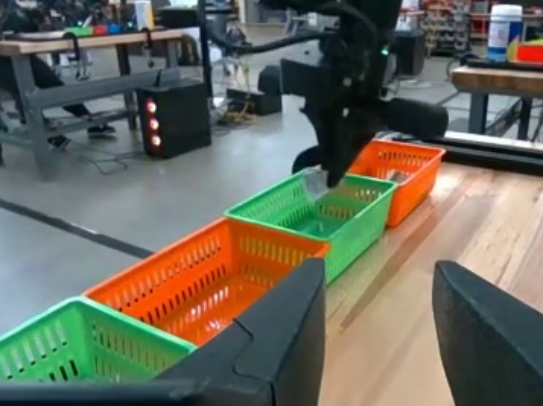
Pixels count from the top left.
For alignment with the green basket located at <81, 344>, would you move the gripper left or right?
left
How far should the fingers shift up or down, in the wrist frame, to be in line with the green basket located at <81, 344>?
141mm down
